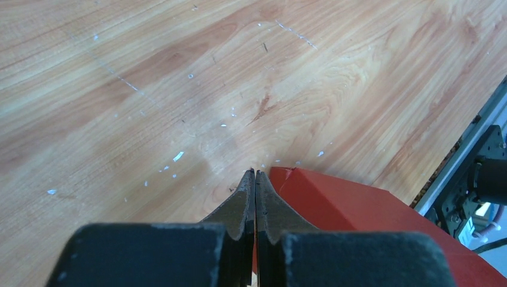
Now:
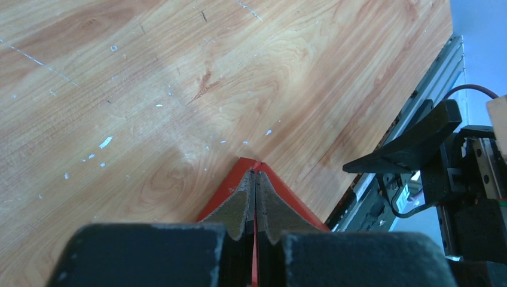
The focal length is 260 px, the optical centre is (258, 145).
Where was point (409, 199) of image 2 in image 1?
[475, 235]
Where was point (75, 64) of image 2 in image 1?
[160, 90]
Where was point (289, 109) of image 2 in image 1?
[341, 131]
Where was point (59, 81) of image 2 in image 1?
[148, 103]
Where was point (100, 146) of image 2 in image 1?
[173, 159]
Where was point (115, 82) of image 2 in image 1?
[190, 104]
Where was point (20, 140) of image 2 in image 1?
[116, 151]
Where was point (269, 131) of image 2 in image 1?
[321, 152]
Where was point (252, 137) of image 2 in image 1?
[305, 157]
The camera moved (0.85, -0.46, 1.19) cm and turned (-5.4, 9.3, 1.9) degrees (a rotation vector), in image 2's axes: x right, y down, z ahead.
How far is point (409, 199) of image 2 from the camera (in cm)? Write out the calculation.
Same point in image 1: (475, 235)
Lens distortion: small
Without the rotation = (475, 235) rotated by (5.4, -9.3, -1.9) degrees = (409, 195)
Disparity in y = 195 - 199 = -4 px, too small to triangulate
Depth by eye ≈ 42.3 cm
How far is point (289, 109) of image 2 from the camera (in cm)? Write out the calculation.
Same point in image 1: (341, 131)
Lens distortion: small
Without the rotation = (341, 131) rotated by (5.4, -9.3, -1.9) degrees = (296, 105)
Disparity in x = 296 - 289 = 7 px, too small to triangulate
Depth by eye ≈ 24.0 cm
